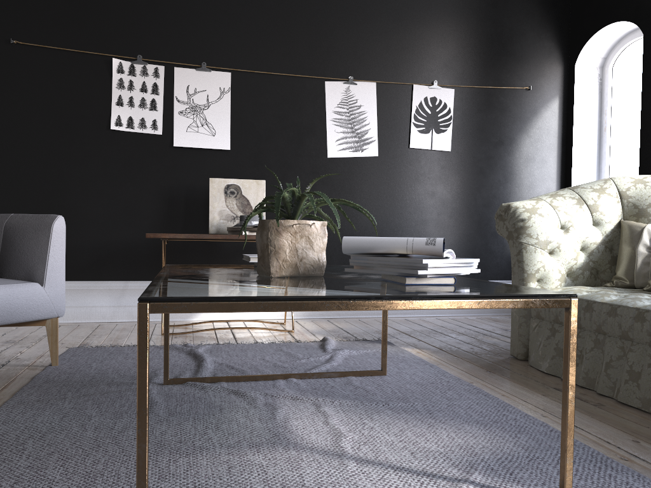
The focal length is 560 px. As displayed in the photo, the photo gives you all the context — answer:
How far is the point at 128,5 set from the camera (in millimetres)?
4487

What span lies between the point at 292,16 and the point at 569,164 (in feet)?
9.66

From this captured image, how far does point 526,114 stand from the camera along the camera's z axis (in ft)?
17.6

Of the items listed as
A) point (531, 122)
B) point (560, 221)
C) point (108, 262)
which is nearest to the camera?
point (560, 221)

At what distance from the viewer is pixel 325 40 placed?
4872 mm

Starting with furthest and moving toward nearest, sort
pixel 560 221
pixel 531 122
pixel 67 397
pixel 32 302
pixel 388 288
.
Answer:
1. pixel 531 122
2. pixel 560 221
3. pixel 32 302
4. pixel 67 397
5. pixel 388 288

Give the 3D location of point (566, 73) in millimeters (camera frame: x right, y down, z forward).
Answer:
(2323, -1757, 5442)

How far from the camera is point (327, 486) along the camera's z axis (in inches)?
62.0

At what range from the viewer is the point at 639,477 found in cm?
167

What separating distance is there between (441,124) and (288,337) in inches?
98.3

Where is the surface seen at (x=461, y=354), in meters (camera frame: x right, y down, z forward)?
(0.84, 0.61, 3.45)

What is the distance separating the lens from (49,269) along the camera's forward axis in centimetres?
290

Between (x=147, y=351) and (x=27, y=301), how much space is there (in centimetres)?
191

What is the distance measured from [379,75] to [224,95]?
1.38 meters

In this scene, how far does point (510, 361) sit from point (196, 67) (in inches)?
131

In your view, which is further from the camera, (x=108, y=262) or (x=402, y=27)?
(x=402, y=27)

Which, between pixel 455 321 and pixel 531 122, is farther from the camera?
pixel 531 122

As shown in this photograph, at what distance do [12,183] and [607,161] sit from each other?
521 centimetres

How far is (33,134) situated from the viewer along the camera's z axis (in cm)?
435

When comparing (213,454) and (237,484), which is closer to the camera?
(237,484)

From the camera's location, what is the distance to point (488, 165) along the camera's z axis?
17.3 ft

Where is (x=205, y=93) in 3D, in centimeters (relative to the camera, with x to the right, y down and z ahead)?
(-99, -134, 465)

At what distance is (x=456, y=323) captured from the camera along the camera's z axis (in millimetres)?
4745
